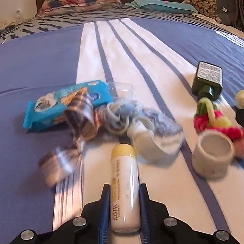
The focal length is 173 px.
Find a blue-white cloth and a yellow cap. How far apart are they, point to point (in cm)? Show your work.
Blue-white cloth: at (164, 126), depth ≈ 14.8 cm
Yellow cap: at (124, 151), depth ≈ 12.8 cm
Gap in the image plane ≈ 4.1 cm
Depth gap = 14.8 − 12.8 = 2.0 cm
Total distance = √(gap in the image plane² + depth gap²) = √(4.1² + 2.0²) = 4.6 cm
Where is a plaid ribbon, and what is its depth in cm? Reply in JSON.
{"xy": [75, 134], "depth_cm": 14.1}
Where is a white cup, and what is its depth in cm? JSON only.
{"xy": [213, 154], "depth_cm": 12.5}
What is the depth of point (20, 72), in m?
0.26
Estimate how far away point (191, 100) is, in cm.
19.3
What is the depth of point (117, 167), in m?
0.12
